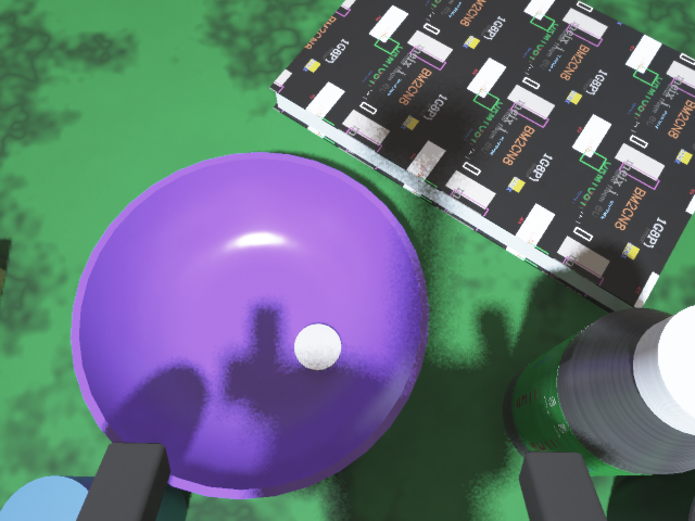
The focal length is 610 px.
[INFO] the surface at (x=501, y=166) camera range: 0.267 m.
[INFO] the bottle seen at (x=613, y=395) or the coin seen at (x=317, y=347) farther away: The coin.
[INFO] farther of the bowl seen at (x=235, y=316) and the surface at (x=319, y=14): The surface at (x=319, y=14).
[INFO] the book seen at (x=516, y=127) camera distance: 0.274 m.
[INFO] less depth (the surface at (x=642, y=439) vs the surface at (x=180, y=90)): The surface at (x=642, y=439).
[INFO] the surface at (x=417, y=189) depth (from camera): 0.279 m.
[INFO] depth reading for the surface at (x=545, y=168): 0.267 m.
